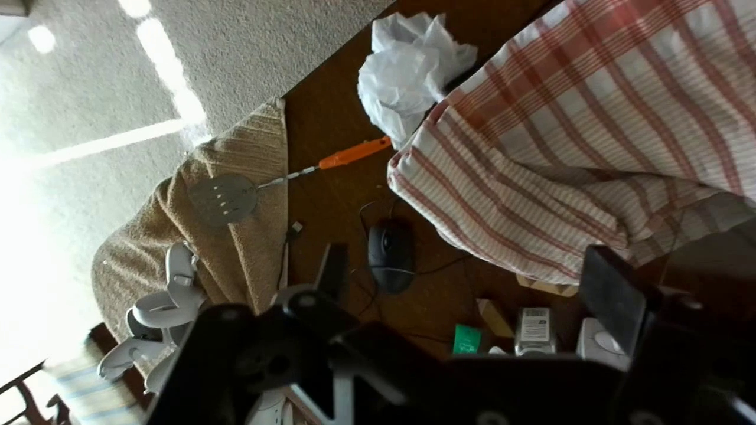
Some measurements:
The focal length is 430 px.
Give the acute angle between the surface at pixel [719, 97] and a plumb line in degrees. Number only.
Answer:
69
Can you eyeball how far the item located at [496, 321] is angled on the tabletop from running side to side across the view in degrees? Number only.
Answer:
49
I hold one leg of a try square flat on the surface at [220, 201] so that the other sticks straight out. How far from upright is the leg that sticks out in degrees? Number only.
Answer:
14
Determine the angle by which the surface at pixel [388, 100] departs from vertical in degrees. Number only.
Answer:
72
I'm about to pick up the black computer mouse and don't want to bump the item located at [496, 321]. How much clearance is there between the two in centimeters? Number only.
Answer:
9
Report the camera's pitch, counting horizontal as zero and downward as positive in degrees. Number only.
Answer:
61
